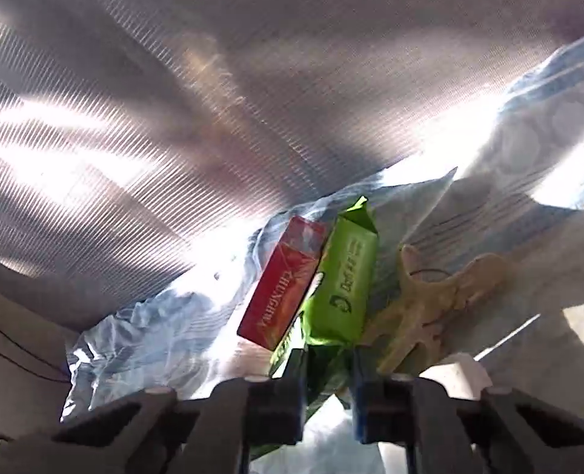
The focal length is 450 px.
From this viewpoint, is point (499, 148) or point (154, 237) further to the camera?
point (154, 237)

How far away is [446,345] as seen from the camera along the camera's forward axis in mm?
163

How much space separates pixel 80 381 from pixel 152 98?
317 millimetres

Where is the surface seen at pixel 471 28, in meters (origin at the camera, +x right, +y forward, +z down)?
(0.106, 0.236, -0.127)

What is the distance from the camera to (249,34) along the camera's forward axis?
0.26 metres

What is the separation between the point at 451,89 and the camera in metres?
0.27

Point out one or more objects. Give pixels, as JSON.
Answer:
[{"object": "white block", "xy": [458, 372]}]

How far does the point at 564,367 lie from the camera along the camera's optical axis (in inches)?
4.76

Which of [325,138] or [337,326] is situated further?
[325,138]

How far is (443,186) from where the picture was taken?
21.6 centimetres

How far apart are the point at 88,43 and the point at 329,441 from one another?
28.7cm

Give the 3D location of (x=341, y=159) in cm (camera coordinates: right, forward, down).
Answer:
(3.6, 32.7, -5.7)

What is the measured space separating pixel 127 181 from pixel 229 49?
15.7cm

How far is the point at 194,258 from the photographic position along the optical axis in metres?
0.42

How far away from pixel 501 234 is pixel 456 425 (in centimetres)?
12.2

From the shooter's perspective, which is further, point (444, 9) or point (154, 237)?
point (154, 237)

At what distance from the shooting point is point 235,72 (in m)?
0.28

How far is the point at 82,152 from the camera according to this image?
0.35 m
